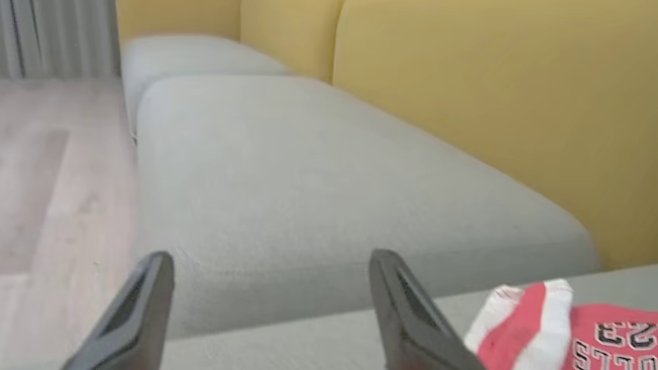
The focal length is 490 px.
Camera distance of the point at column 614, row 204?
0.722 m
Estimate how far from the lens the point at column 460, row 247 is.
0.581 m
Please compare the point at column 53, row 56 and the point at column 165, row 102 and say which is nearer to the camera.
the point at column 165, row 102
